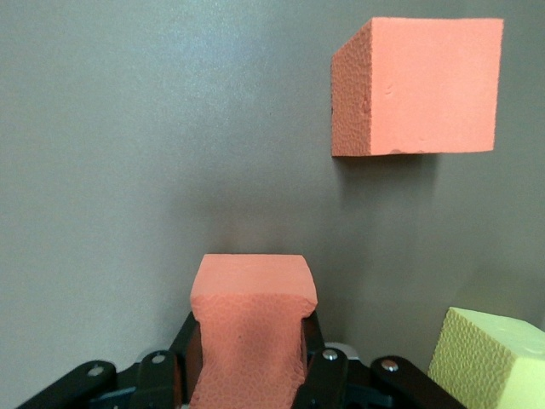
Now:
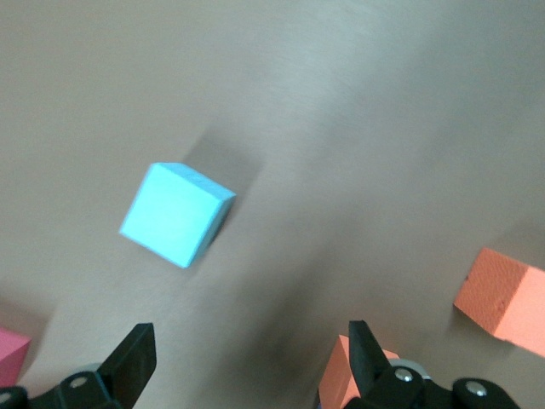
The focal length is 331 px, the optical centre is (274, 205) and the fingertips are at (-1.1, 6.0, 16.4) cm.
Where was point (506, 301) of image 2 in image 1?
[367, 92]
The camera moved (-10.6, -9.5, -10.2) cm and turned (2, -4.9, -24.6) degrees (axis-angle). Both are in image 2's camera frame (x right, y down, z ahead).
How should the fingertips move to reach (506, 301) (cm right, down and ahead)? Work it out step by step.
Match in image 1: (367, 92)
Lens distortion: small
With the camera's turn undone = (367, 92) rotated by (-2, 4.9, 24.6) degrees = (434, 157)
Shift in y = 157 - 301 = -144 px
Pixels from centre = 157 - 205 = -48 px
Depth = (focal length * move down - pixels from centre * move ahead) / shift = (331 * (-9.5) - (-48) * (-10.2)) / (-144) = (-3144.5 - 489.6) / (-144) = -3634.1 / (-144) = 25.2 cm
Right of the camera ~ 17.9 cm
Down from the camera ~ 7.4 cm
From the fingertips = (right, down, depth) - fingertips = (17.9, 7.4, 25.2) - (-1.1, 6.0, 16.4) = (19.0, 1.4, 8.8) cm
Would closing now pinch that exact spot? no
